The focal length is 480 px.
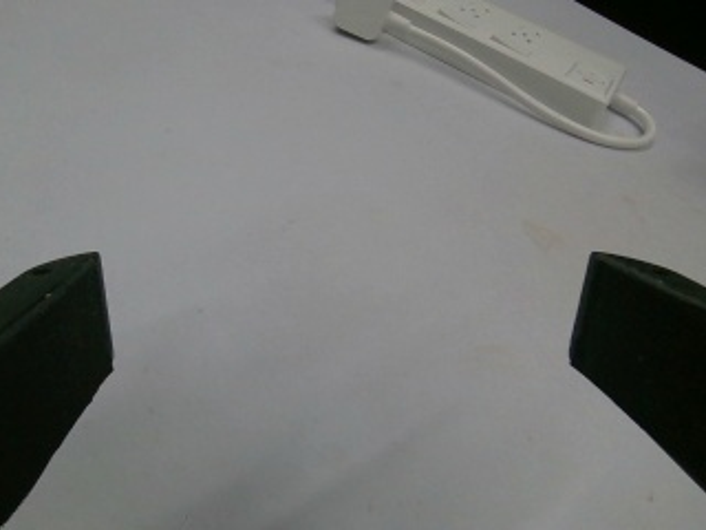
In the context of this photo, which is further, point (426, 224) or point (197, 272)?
point (426, 224)

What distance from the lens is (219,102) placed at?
9.50 inches

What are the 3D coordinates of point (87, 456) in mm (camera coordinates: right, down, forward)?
(-71, 51, 121)

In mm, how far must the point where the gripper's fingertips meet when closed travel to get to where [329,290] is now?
71

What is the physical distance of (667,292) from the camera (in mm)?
80

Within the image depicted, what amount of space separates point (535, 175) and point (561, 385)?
0.446 feet

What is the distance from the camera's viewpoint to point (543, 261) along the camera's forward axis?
0.231 m

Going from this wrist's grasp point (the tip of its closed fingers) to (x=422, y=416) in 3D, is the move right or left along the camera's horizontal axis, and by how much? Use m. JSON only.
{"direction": "right", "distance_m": 0.023}

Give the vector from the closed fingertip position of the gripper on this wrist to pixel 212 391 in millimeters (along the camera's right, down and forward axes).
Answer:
(-43, 33, 31)

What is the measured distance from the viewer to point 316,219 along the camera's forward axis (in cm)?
20.6

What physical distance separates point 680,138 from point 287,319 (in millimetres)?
352

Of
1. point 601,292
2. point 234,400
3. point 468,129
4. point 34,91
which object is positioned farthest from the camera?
point 468,129

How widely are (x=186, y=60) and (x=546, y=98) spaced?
0.231m

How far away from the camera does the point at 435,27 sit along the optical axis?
332 millimetres

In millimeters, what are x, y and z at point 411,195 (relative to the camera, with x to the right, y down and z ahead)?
(28, -34, 235)

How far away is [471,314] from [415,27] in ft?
0.748

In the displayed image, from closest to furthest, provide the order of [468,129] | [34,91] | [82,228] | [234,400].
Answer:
[234,400] < [82,228] < [34,91] < [468,129]

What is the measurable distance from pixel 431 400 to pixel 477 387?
2.0 cm

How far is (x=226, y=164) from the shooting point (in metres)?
0.213

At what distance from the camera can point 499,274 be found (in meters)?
0.216

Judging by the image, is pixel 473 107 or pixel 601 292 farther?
pixel 473 107

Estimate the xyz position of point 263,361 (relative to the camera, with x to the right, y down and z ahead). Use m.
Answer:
(-0.030, 0.032, 0.155)

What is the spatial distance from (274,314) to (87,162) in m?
0.104

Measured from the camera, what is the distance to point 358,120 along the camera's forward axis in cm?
26.4

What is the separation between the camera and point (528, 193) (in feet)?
0.874

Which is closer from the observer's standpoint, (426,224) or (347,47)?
(426,224)

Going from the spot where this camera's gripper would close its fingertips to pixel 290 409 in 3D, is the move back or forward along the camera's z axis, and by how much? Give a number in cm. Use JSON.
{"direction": "forward", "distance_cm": 3.5}
